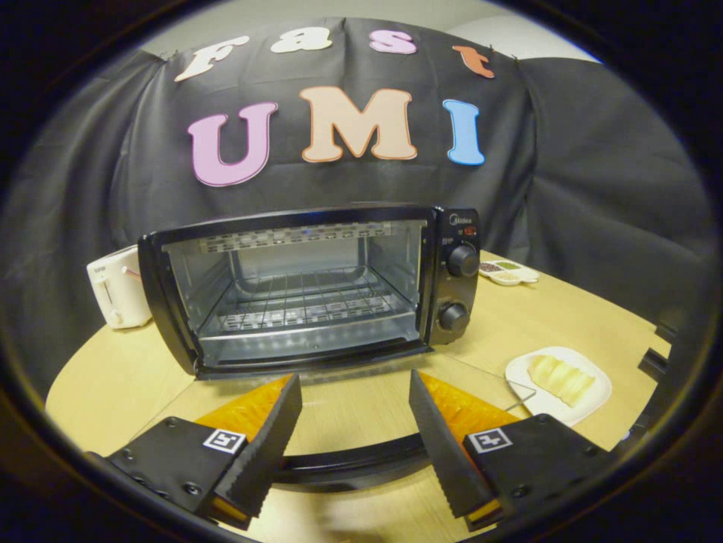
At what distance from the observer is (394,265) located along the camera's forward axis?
1.100 feet

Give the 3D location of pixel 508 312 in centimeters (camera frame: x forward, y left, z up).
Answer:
(38.3, -26.5, -8.2)

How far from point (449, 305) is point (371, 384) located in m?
0.139

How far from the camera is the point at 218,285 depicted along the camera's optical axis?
1.017 feet

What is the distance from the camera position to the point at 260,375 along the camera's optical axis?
0.239m

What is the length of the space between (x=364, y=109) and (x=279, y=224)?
25.86 inches

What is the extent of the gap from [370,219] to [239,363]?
0.227 metres

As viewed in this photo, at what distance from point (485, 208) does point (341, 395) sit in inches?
32.66

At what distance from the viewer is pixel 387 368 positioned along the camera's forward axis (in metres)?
0.283

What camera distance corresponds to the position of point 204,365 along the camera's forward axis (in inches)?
8.84

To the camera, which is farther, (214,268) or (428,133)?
(428,133)

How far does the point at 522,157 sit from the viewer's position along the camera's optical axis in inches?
28.69

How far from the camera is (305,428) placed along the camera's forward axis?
191 mm

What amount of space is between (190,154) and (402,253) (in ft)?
2.475

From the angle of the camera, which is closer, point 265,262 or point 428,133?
point 265,262

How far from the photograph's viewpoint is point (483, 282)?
51.9 centimetres

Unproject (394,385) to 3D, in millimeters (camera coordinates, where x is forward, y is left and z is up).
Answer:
(252, -37, -149)

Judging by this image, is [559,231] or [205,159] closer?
[205,159]

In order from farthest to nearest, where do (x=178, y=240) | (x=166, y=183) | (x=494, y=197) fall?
(x=494, y=197) > (x=166, y=183) > (x=178, y=240)

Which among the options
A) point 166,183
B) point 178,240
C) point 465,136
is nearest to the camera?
point 178,240

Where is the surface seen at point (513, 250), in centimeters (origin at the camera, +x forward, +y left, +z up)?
(89.3, -63.5, 11.0)

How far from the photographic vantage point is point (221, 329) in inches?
11.10

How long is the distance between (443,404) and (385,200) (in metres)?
0.693
